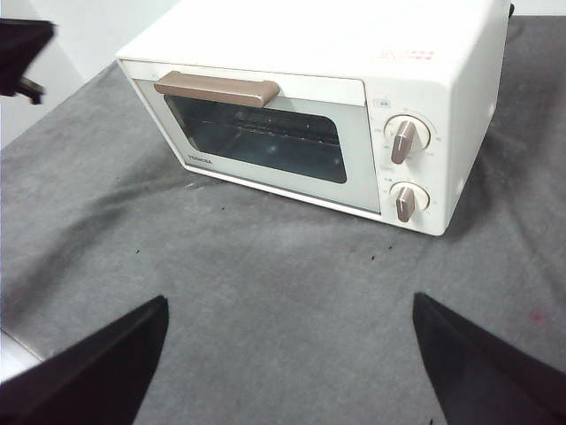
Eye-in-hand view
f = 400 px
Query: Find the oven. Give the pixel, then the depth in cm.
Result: (441, 80), 27.3 centimetres
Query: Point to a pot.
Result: I don't see any pot in this image.
